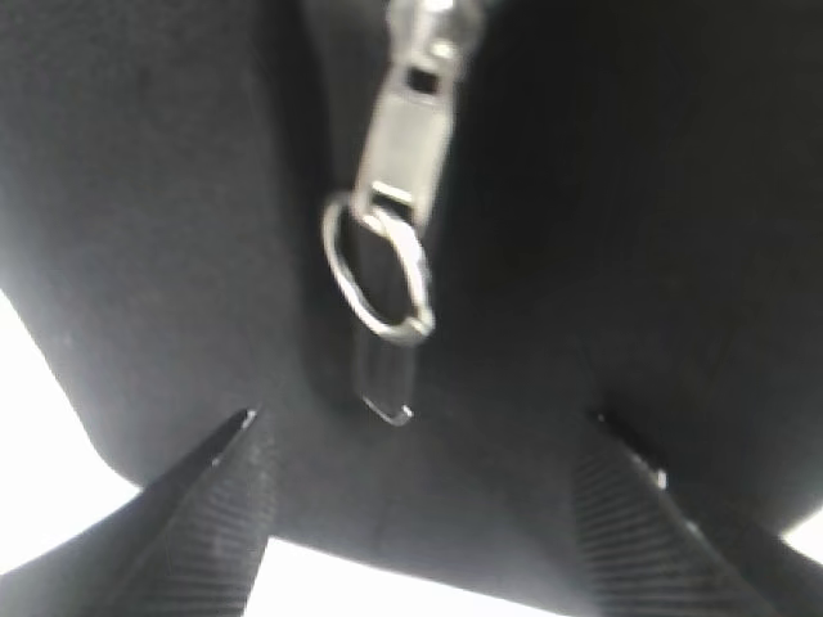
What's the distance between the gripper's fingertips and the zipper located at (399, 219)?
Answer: 4.8 centimeters
